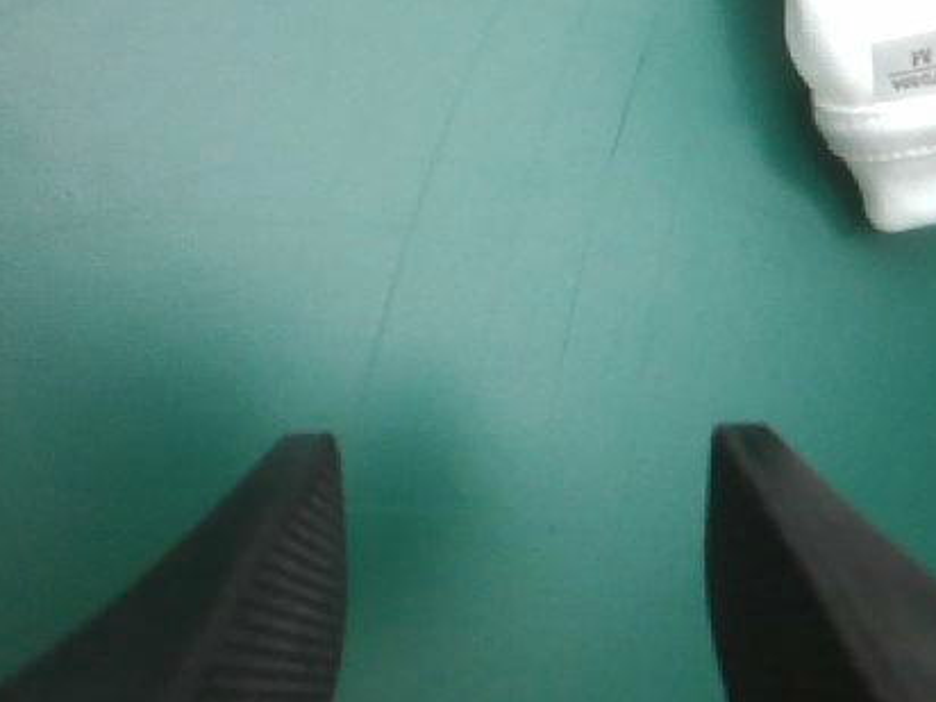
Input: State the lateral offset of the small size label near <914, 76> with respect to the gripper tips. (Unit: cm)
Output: 7.7 centimeters to the right, roughly.
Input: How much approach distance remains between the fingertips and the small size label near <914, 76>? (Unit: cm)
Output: Approx. 11.5 centimeters.
